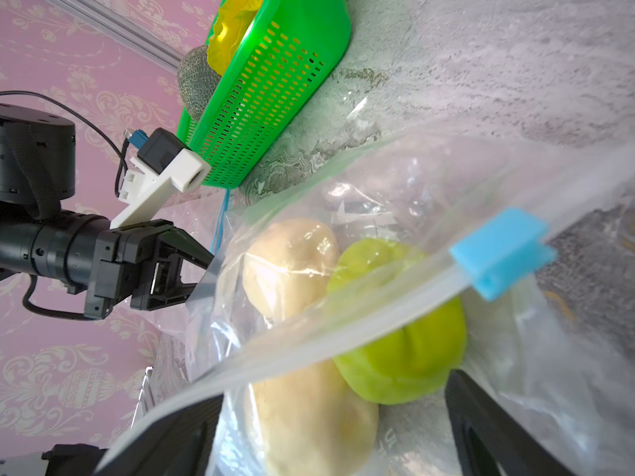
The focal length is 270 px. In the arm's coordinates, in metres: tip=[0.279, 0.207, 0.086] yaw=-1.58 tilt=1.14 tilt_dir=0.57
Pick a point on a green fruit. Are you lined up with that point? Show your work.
Green fruit: at (399, 350)
Spot straight below the gripper: (381, 383)
Error right in the image ≈ 0.009 m
Error up in the image ≈ 0.012 m
Image right, in the arm's axes = (cos(yaw), sin(yaw)) = (cos(-1.58), sin(-1.58)) = (-0.009, -1.000)
Image up, in the arm's axes = (-sin(yaw), cos(yaw)) = (1.000, -0.009)
Move = error right · image right + error up · image up = 0.009 · (-0.009, -1.000) + 0.012 · (1.000, -0.009) = (0.012, -0.009) m
Target = tip + move = (0.279, 0.207) + (0.012, -0.009) = (0.291, 0.198) m
Distance to move = √(0.012² + (-0.009)²) = 0.015 m
Lined up (within 0.02 m)? 0.015 < 0.02, so yes
